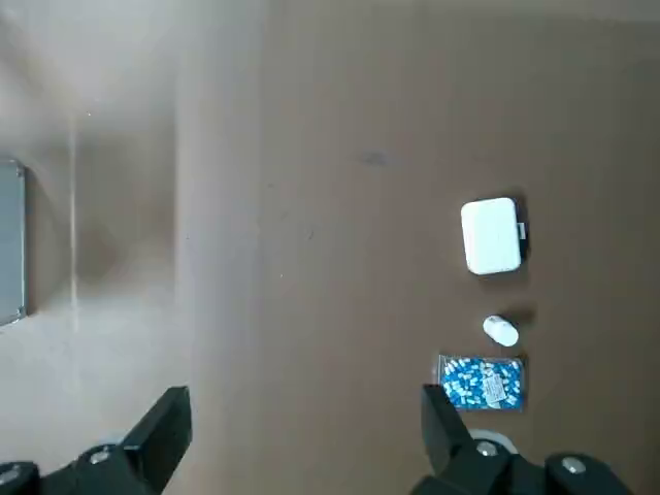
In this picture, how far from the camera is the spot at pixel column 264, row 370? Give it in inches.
25.1 in.

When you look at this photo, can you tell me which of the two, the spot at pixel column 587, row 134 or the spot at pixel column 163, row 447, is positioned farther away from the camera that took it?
The spot at pixel column 587, row 134.

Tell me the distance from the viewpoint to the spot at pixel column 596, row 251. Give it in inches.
24.3 in.

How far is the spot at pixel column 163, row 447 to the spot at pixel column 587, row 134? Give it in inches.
27.4 in.

